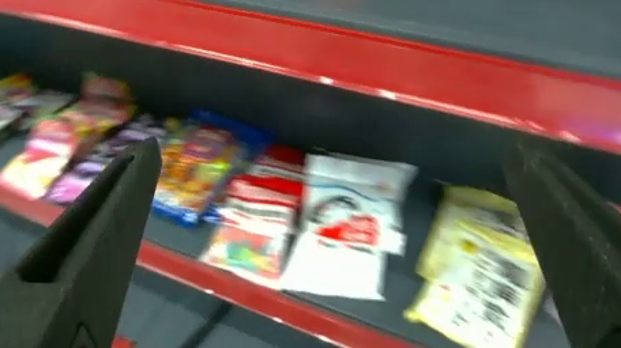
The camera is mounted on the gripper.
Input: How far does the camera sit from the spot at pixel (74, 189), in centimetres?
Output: ~75.7 centimetres
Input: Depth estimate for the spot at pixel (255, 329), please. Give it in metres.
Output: ~1.034 metres
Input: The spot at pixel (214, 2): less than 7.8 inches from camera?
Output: no
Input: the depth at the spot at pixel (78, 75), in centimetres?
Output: ~98.1 centimetres
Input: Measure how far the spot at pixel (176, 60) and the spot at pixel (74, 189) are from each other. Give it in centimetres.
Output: ~29.4 centimetres
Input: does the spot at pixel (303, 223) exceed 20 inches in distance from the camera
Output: yes
